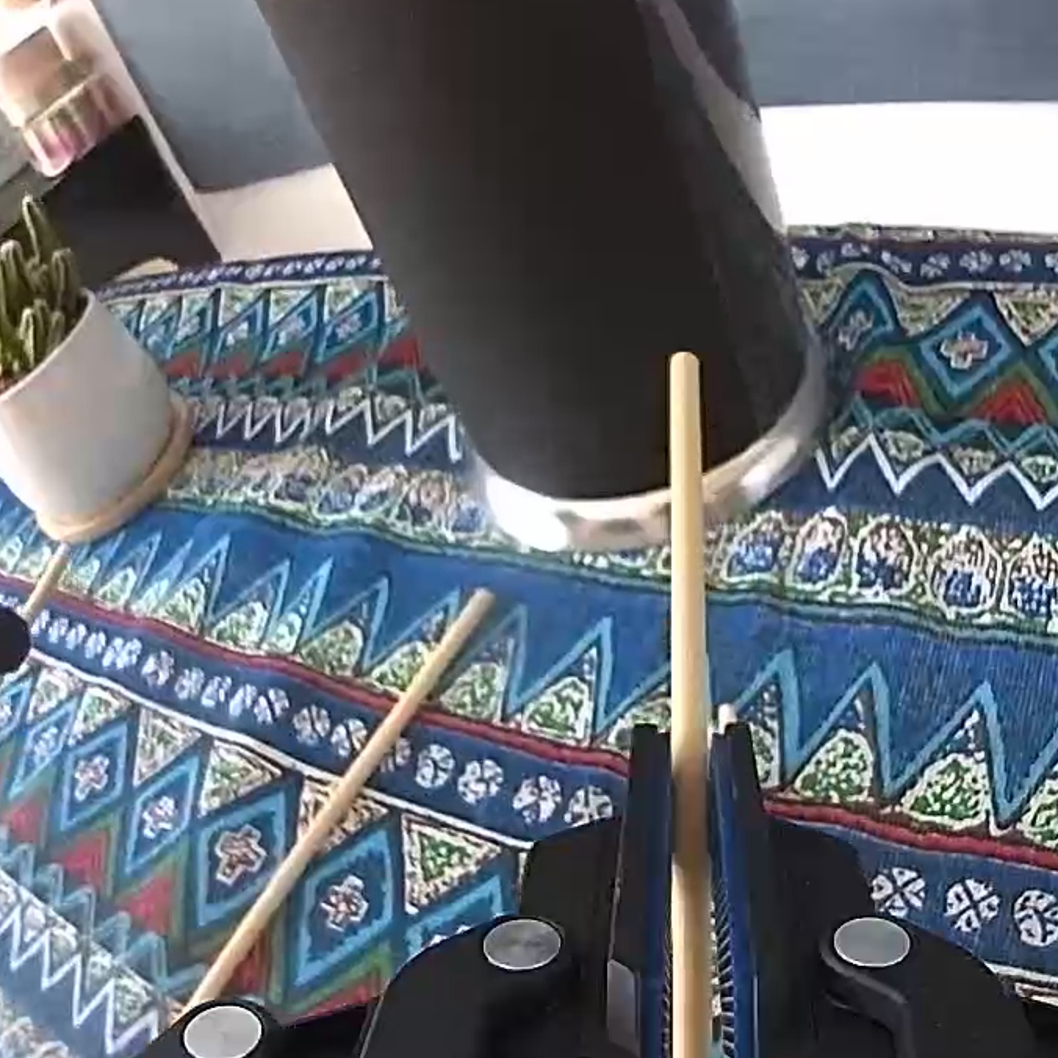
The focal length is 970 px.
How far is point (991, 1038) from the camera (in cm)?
6.2
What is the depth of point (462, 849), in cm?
21.0
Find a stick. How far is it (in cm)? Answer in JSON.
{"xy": [345, 792], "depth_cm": 22.4}
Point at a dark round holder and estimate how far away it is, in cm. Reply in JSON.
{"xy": [528, 93], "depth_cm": 17.8}
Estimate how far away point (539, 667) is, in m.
0.241
